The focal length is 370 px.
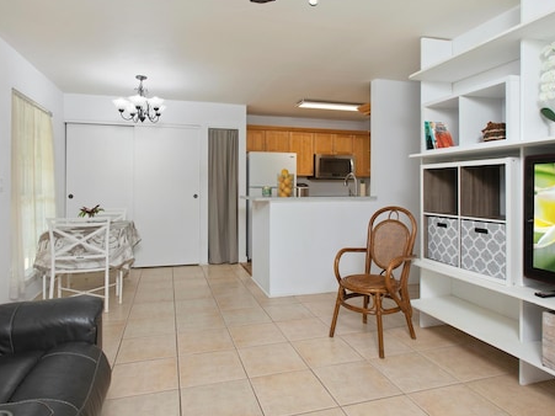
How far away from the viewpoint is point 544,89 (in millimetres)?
2065

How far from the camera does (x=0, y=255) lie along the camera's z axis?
9.75ft

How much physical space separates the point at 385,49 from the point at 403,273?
6.49 feet

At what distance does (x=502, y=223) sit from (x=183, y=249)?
4119 millimetres

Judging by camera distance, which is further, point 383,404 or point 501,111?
point 501,111

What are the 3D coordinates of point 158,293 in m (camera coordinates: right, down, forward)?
(-1.29, 0.91, 4.00)

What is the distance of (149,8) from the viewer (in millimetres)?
2428

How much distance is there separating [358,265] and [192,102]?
321 cm

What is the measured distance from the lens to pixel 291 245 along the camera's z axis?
394cm

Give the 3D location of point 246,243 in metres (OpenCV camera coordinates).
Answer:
(-0.48, 0.53, 5.72)

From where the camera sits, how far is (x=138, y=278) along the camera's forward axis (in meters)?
4.63

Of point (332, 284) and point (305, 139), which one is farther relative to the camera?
point (305, 139)

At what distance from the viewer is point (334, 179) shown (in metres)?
6.57

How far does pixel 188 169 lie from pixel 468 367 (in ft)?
13.4

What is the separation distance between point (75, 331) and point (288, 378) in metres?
1.22

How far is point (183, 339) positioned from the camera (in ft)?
9.28

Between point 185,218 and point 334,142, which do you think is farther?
point 334,142

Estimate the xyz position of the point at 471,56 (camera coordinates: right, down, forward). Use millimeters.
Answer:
(1305, -1024, 2430)

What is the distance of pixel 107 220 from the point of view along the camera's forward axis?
3411mm

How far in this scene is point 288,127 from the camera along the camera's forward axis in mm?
6232

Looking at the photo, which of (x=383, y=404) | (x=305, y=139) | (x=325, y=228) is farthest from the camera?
(x=305, y=139)

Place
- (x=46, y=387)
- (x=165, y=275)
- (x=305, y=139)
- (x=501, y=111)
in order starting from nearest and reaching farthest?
1. (x=46, y=387)
2. (x=501, y=111)
3. (x=165, y=275)
4. (x=305, y=139)

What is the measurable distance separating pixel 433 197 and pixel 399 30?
135 cm
